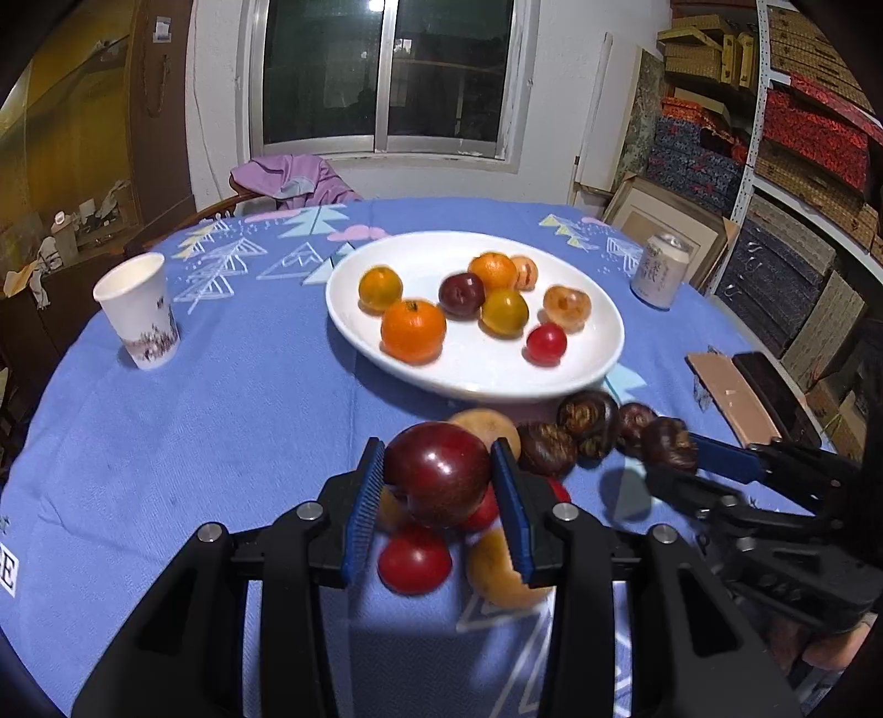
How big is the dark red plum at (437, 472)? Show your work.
Physical size ≈ 3.6 cm
Endpoints: (400, 500), (481, 440)
Size in the image = √((481 − 400)² + (500 − 440)²) = 101 px
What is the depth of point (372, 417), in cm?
21.4
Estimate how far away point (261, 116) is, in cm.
99.5
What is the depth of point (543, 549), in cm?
6.5
